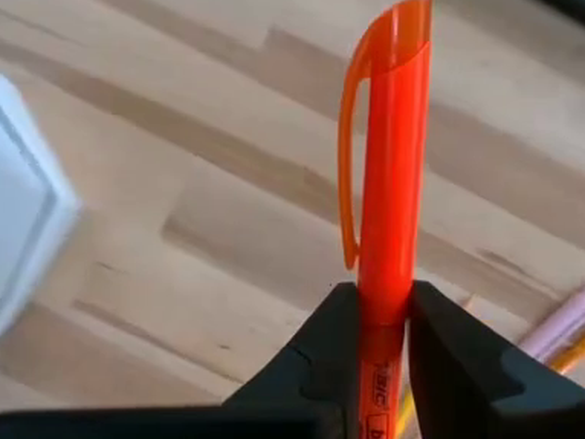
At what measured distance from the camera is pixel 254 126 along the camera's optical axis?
241 millimetres

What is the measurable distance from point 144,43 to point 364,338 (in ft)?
0.645

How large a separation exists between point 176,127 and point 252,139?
1.43 inches

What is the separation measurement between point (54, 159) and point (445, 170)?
185mm

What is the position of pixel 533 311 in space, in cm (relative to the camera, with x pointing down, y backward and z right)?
(4.7, -24.4, 12.5)

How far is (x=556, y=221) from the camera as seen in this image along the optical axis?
24.2 centimetres

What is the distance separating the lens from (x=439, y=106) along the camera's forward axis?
23.9cm

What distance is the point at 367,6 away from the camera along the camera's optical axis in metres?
0.237

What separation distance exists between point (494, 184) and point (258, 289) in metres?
0.128

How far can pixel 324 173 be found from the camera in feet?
0.793

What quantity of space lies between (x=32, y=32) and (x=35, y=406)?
177 mm

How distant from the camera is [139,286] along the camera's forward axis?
246mm

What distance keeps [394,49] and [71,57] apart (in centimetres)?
20.0

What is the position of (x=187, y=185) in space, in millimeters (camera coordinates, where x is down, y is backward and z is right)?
(-16, -243, -50)

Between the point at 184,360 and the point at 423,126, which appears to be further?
the point at 184,360

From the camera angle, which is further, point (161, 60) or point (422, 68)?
point (161, 60)

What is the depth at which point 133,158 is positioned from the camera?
243 mm

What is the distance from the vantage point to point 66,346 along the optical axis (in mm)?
248

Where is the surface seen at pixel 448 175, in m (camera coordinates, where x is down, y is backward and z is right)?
(-0.022, -0.241, 0.078)

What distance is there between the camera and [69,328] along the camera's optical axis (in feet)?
0.812

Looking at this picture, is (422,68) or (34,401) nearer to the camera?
(422,68)
